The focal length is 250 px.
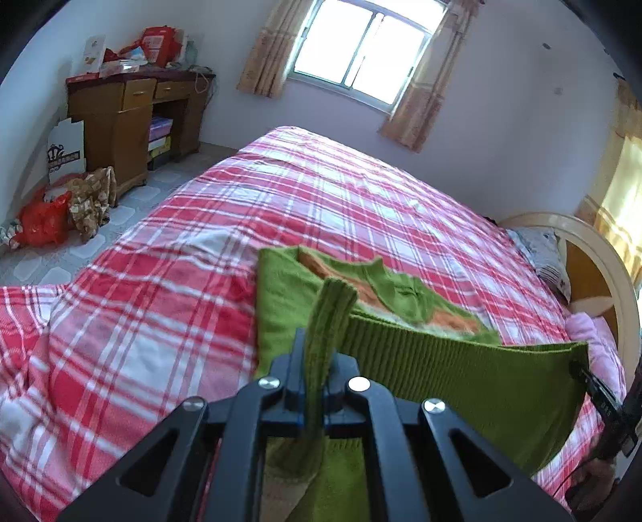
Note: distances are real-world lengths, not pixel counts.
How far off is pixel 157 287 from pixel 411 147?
2.15m

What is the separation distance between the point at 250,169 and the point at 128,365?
47.4cm

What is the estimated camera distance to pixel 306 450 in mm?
93

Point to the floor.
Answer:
(83,250)

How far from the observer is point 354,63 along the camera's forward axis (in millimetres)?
1488

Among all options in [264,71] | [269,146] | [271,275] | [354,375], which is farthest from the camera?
[264,71]

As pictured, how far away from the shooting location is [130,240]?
0.25 metres

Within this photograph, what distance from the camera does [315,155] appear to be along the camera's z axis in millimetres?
810

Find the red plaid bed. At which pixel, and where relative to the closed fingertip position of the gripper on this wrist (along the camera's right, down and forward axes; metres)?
(168,281), offset (-0.149, -0.026, 0.091)

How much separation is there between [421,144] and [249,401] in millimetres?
2257

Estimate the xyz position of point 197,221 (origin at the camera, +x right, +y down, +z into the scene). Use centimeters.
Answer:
(-16.4, -7.4, 31.5)

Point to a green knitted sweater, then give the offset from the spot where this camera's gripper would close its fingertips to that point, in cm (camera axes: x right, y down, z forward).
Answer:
(461, 373), offset (11.0, 4.0, 1.8)

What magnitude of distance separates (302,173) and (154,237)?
0.42 meters

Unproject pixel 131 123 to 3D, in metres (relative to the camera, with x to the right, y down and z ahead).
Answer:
(-1.014, -0.832, 0.886)

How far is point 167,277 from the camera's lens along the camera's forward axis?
223 mm

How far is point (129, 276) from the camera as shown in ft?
0.69

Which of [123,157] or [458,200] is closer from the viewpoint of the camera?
[123,157]

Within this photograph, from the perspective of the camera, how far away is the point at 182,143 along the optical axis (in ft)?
5.23

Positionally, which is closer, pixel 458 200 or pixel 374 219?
pixel 374 219

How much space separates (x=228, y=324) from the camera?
21.4 centimetres
